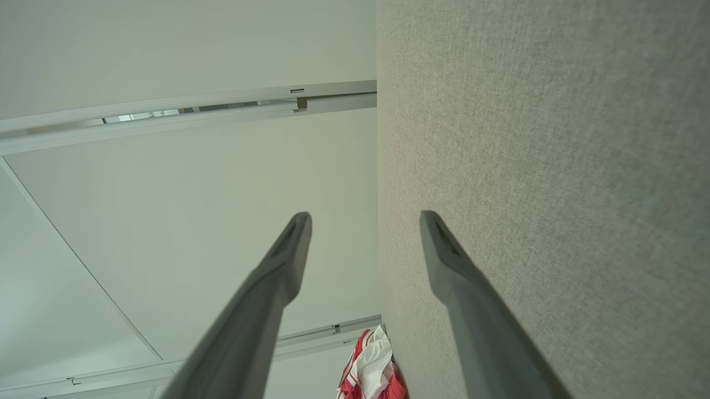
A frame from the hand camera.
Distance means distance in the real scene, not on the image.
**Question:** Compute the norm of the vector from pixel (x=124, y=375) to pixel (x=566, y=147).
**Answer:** 177.3 centimeters

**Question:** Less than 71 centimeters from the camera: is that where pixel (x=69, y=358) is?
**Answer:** nope

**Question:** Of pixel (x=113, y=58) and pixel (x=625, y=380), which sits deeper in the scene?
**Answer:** pixel (x=113, y=58)

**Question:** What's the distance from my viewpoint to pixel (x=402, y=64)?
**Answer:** 27.1 centimeters

